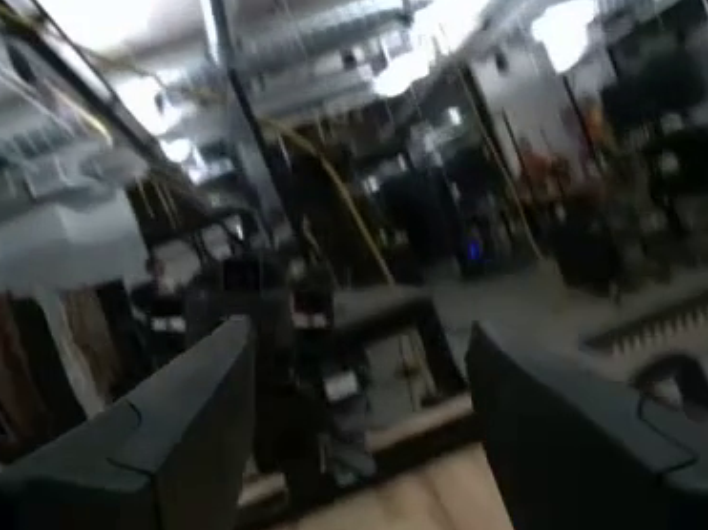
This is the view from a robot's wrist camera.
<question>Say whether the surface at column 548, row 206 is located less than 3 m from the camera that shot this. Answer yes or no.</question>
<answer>no</answer>
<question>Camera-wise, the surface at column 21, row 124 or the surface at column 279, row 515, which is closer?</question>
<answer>the surface at column 279, row 515</answer>
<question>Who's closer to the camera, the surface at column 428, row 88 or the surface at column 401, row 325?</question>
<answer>the surface at column 401, row 325</answer>
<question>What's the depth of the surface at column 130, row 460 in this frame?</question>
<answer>0.06 m</answer>
